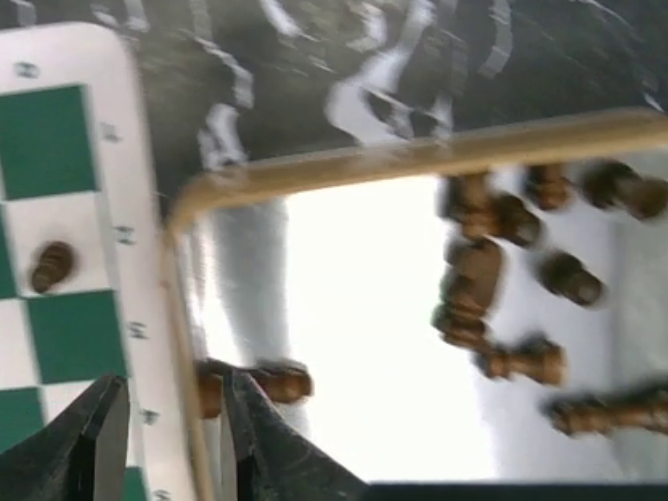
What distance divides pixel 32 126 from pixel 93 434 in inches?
6.53

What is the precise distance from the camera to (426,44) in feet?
0.816

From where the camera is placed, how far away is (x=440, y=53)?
0.250 meters

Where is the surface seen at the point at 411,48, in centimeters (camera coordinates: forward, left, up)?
(24.9, -2.5, 6.7)

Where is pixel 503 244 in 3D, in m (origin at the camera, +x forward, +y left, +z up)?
(0.267, -0.059, 0.001)

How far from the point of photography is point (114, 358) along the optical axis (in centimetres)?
25.9

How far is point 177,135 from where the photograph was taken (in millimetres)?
243

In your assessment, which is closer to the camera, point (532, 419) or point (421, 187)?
point (421, 187)

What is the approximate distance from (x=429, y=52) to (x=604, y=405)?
14.7 cm

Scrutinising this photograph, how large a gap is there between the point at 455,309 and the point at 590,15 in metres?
0.106

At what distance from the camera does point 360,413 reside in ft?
0.907

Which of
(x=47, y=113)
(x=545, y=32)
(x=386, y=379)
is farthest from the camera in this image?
(x=386, y=379)

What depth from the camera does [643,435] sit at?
293 mm

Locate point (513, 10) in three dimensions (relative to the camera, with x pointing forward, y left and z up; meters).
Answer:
(0.250, -0.057, 0.079)

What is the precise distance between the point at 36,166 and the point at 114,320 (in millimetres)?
64

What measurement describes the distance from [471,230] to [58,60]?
0.151 metres

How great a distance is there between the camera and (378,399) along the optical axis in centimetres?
27.6

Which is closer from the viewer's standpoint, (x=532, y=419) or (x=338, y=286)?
(x=338, y=286)

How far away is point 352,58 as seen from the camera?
24.6 centimetres

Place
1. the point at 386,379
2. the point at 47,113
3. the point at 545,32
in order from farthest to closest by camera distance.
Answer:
1. the point at 386,379
2. the point at 545,32
3. the point at 47,113

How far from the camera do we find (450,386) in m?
0.279

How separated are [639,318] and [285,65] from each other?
0.529ft

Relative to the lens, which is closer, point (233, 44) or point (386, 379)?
point (233, 44)
